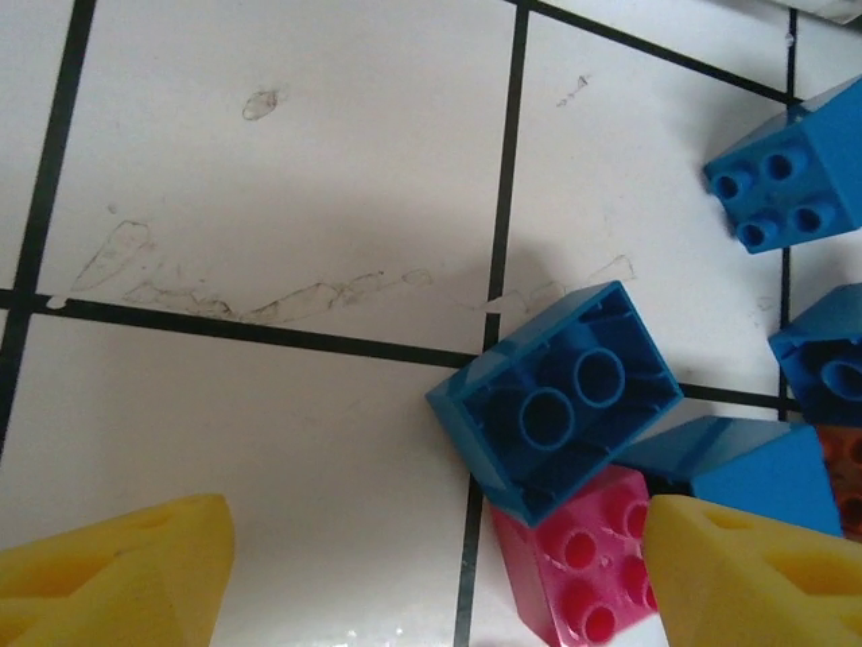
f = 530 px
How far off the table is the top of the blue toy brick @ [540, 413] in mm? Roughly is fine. 23 mm
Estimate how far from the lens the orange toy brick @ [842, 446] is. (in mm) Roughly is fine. 146 mm
